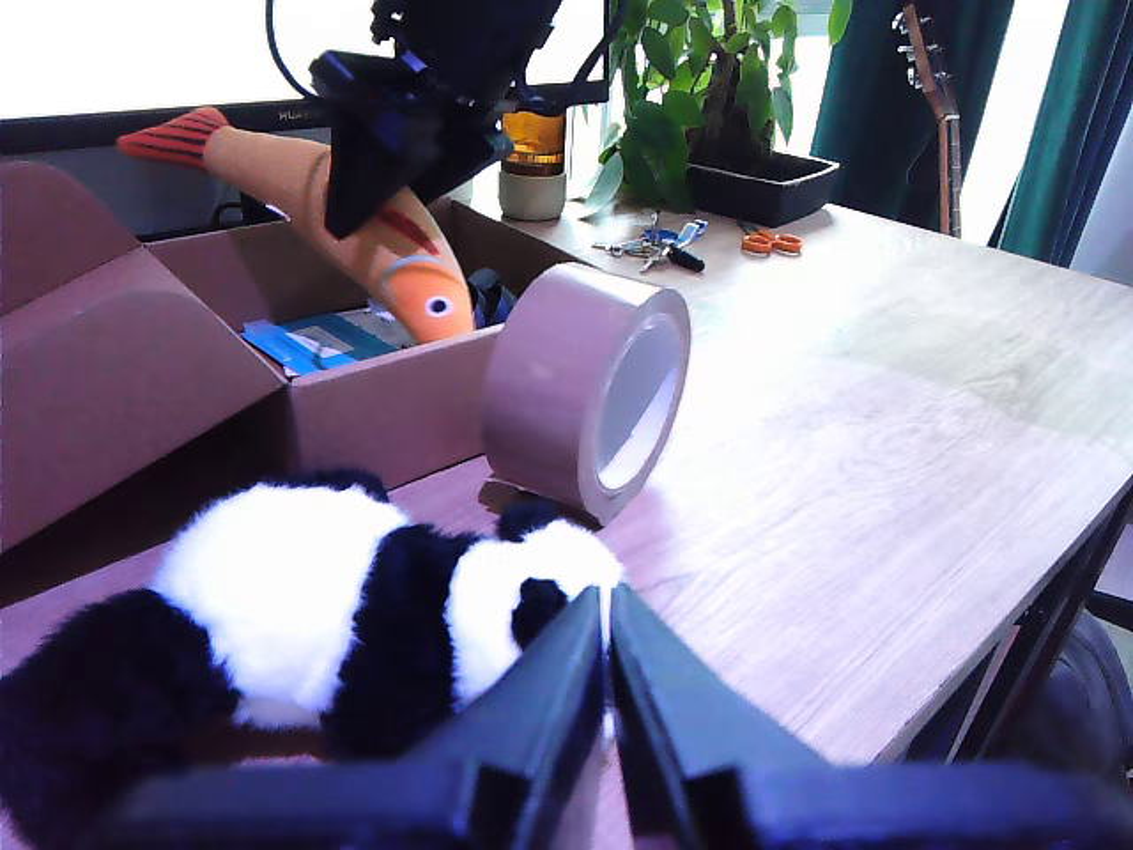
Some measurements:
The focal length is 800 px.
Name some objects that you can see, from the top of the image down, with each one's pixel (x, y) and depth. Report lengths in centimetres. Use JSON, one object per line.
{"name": "wooden guitar", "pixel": [928, 73], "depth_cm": 99.8}
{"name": "black monitor", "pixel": [89, 73], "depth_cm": 45.4}
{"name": "green potted plant", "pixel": [707, 84], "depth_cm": 79.5}
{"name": "dark green curtain", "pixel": [1084, 110], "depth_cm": 126.4}
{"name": "dark green curtain", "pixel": [880, 130], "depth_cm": 110.9}
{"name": "orange scissors", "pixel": [756, 241], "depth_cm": 71.9}
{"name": "bunch of keys", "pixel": [654, 247], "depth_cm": 70.1}
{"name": "cardboard box", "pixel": [119, 353], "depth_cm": 27.8}
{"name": "brown tape roll", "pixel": [586, 374], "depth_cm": 29.7}
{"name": "panda plush toy", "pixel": [316, 601], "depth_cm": 21.5}

